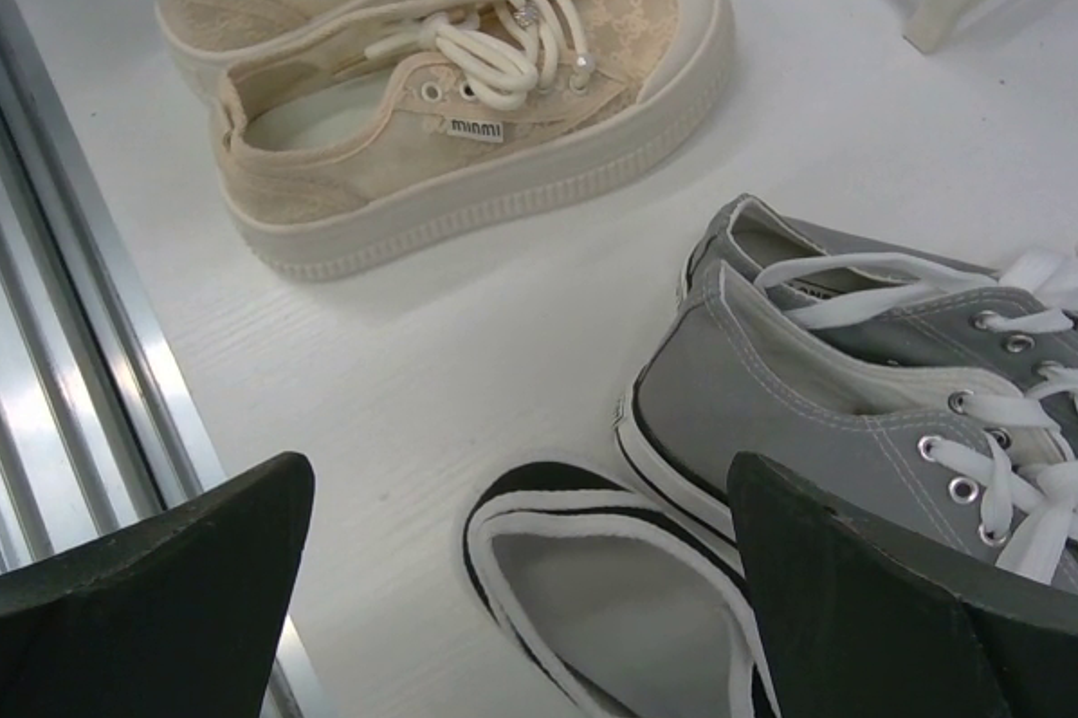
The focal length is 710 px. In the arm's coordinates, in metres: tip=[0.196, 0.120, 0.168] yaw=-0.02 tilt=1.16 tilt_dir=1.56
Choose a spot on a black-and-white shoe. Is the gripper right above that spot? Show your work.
Black-and-white shoe: pixel (626, 626)
Going straight down, the gripper lands at: (526, 513)
Error right in the image ~ 0.039 m
Error up in the image ~ -0.038 m
Image right, in the arm's axes = (cos(yaw), sin(yaw)) = (cos(-0.02), sin(-0.02)) = (1.000, -0.020)
Image up, in the arm's axes = (-sin(yaw), cos(yaw)) = (0.020, 1.000)
Move = error right * image right + error up * image up = 0.039 * (1.000, -0.020) + (-0.038) * (0.020, 1.000) = (0.038, -0.039) m
Goal = tip + move = (0.196, 0.120) + (0.038, -0.039) = (0.234, 0.081) m
Length of the move = sqrt(0.038**2 + (-0.039)**2) = 0.054 m
Lined up (within 0.02 m)? 0.054 >= 0.02, so no
